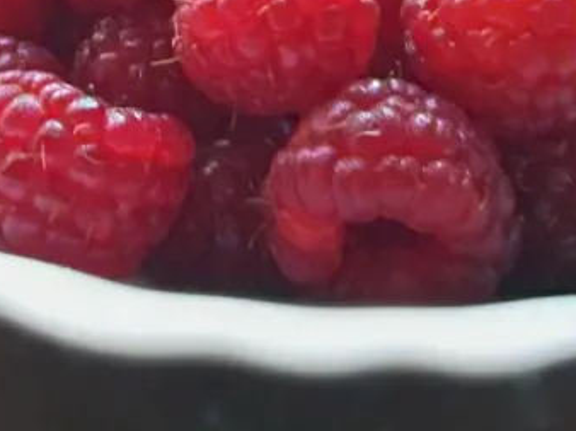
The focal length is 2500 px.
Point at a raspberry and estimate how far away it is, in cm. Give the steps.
Position in the image: (391, 198)
Edge pixels: (270, 166), (517, 232)
Size in pixels = √((517 - 270)² + (232 - 166)²) = 256 px
Physical size ≈ 2.0 cm
Distance = focal length · physical size / size in pixels = 2500 · 2.0 / 256 = 19.5 cm
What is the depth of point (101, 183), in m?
0.196
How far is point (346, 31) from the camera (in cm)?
20.2
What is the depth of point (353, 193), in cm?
19.3
